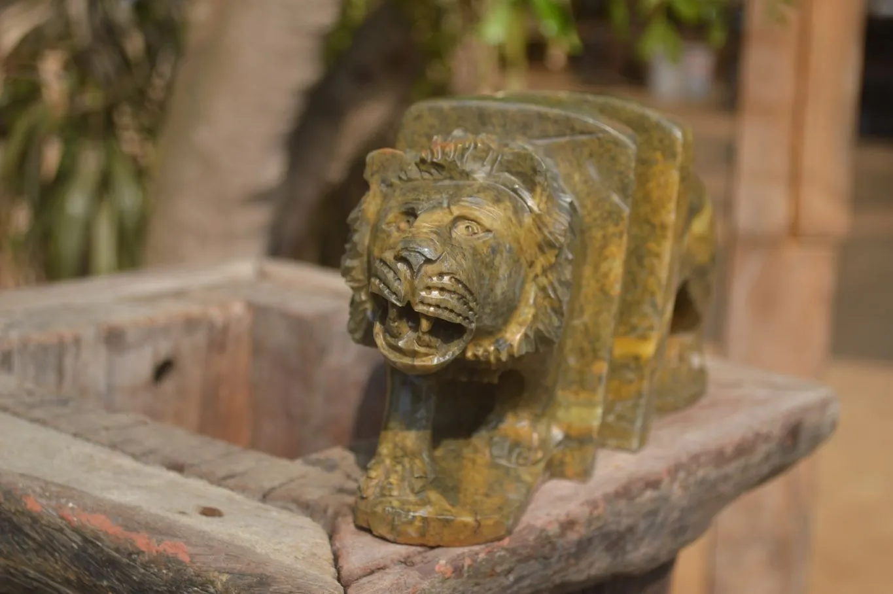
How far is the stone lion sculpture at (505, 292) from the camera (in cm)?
144.1
